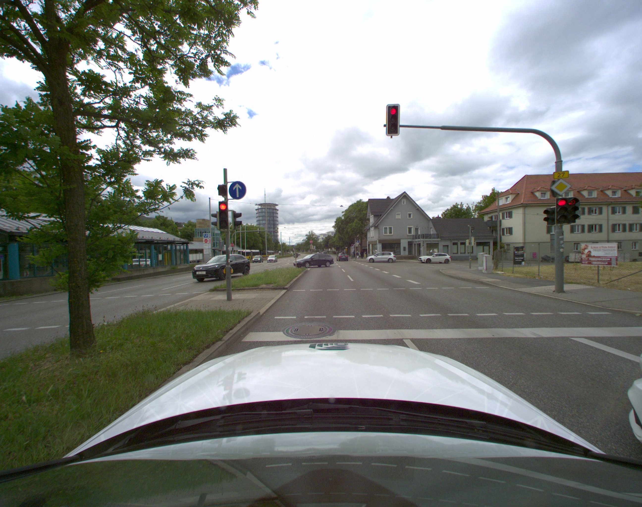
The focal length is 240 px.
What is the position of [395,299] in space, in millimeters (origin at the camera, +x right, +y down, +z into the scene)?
(2259, 1507, 7723)

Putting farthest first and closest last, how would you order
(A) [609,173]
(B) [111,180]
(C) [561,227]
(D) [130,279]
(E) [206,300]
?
1. (A) [609,173]
2. (C) [561,227]
3. (D) [130,279]
4. (E) [206,300]
5. (B) [111,180]

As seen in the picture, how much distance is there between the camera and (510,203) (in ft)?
138

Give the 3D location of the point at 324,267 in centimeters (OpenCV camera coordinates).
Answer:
(-6, 159, 2512)

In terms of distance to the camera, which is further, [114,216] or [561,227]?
[561,227]

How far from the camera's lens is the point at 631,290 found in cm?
781

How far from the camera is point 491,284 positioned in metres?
10.8

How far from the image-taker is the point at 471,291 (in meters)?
9.24

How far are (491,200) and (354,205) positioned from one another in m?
30.4

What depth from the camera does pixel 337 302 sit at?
24.3 feet

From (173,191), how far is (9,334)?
16.9ft

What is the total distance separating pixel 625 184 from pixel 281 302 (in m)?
65.1

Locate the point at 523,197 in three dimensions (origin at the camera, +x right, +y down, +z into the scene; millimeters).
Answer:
(33220, -8992, 40370)

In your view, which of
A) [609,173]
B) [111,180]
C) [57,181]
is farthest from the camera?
[609,173]

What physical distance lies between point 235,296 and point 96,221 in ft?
18.6

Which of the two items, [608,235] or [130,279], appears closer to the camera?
[130,279]

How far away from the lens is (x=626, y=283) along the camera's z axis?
8.80m

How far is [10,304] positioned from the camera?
9.74m

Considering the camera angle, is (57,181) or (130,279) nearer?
(57,181)

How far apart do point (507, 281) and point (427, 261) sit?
925 inches

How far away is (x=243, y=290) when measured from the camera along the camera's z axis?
9840 millimetres

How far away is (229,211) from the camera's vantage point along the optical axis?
7779 millimetres

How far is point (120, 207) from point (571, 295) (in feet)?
39.2
